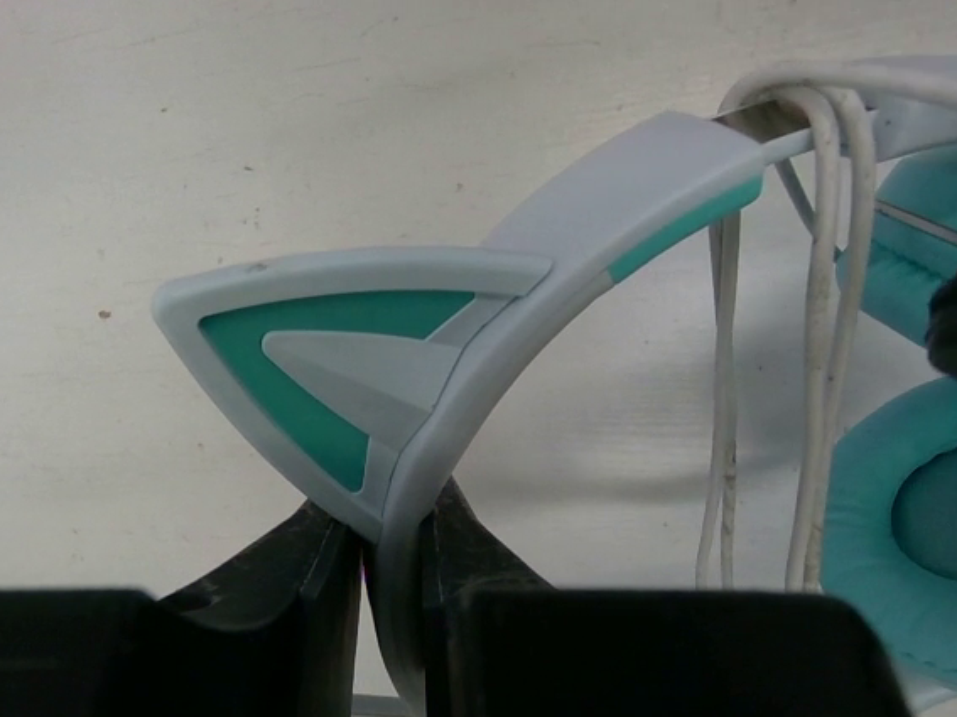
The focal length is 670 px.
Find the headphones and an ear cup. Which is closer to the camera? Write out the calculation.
Headphones: at (358, 365), depth ≈ 9.4 cm
Ear cup: at (898, 517), depth ≈ 17.2 cm
Compare the depths: 9.4 < 17.2
Answer: headphones
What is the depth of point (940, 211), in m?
0.12
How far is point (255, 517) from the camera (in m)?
0.34
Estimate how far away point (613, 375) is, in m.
0.28
